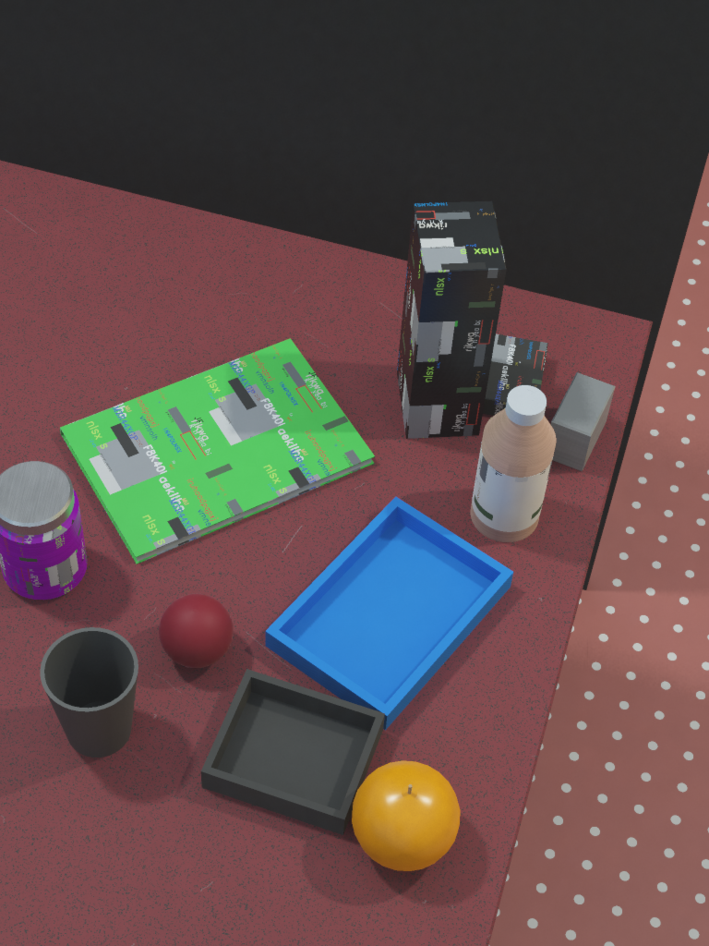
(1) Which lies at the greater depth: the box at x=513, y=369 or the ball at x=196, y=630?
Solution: The box.
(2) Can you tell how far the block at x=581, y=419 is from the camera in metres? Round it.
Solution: Approximately 1.4 meters.
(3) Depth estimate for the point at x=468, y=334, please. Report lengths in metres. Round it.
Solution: Approximately 1.3 meters.
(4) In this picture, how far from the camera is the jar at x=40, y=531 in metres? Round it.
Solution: Approximately 1.2 meters.
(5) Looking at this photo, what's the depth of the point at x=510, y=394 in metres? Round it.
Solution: Approximately 1.3 meters.
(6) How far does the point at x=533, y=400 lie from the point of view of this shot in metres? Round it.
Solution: Approximately 1.3 meters.
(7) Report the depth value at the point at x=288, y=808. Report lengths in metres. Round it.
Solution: Approximately 1.2 meters.
